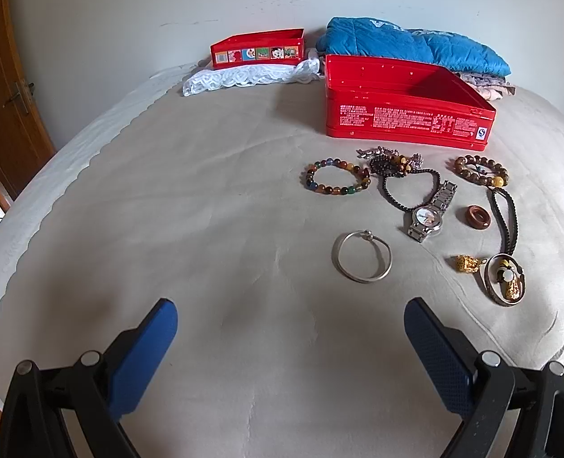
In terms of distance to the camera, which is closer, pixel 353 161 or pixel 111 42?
pixel 353 161

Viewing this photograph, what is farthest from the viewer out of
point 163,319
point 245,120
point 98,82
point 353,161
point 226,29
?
point 98,82

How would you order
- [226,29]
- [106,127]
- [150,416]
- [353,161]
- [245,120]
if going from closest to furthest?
1. [150,416]
2. [353,161]
3. [245,120]
4. [106,127]
5. [226,29]

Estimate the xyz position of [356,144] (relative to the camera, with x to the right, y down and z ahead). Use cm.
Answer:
(9.6, -10.8, 33.4)

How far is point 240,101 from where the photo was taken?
0.470 meters

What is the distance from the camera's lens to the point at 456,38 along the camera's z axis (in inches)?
17.94

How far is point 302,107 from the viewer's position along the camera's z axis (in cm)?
42.7

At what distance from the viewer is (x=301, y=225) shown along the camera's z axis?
0.247 metres

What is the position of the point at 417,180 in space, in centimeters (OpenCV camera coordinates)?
(15.0, -5.4, 27.8)

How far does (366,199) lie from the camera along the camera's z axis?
0.263 metres

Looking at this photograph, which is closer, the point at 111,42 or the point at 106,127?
the point at 106,127

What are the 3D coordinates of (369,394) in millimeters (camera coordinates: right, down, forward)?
(54, 105, 144)

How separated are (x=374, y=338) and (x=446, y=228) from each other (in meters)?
0.133

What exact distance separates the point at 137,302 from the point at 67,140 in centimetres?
142.4

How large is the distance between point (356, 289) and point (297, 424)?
0.107m

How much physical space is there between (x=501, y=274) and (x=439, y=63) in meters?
0.515

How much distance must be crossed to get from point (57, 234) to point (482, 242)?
1.605 ft

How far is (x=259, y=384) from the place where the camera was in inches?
6.18

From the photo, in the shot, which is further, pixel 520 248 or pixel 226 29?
pixel 226 29

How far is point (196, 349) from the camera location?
0.176 metres

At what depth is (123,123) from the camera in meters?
0.493

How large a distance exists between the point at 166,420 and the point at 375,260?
0.653ft

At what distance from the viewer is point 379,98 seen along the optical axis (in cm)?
29.9
